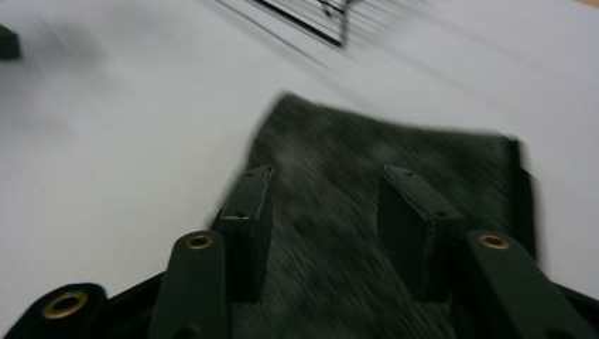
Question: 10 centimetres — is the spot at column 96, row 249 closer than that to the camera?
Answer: no

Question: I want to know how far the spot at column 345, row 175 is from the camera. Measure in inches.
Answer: The spot at column 345, row 175 appears at a camera distance of 6.7 inches.

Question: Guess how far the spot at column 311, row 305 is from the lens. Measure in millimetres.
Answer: The spot at column 311, row 305 lies at roughly 137 millimetres from the camera.

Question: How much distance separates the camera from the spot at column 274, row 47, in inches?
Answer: The depth of the spot at column 274, row 47 is 10.4 inches.

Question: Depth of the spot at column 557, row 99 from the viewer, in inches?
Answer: The spot at column 557, row 99 appears at a camera distance of 8.3 inches.

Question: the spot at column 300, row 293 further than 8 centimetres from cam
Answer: yes

